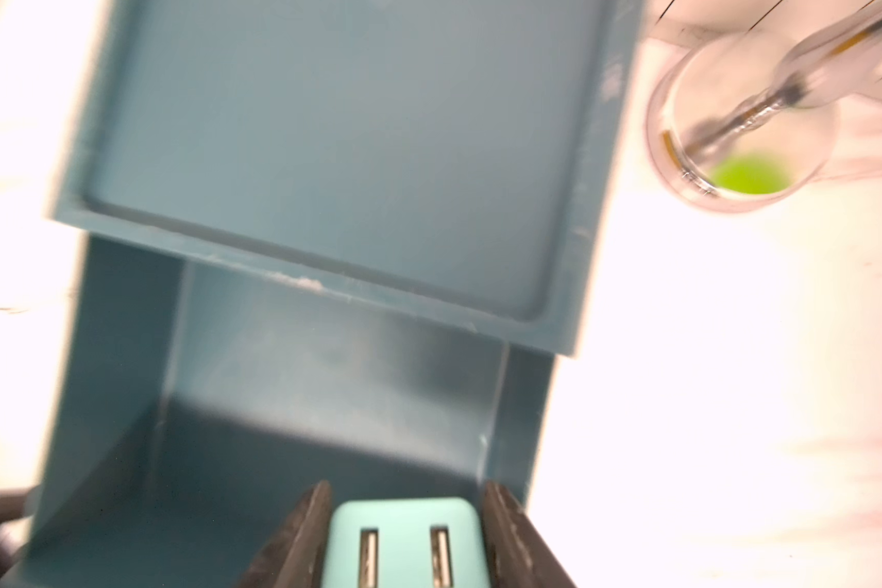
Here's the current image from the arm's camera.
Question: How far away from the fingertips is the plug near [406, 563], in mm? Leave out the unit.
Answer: 23

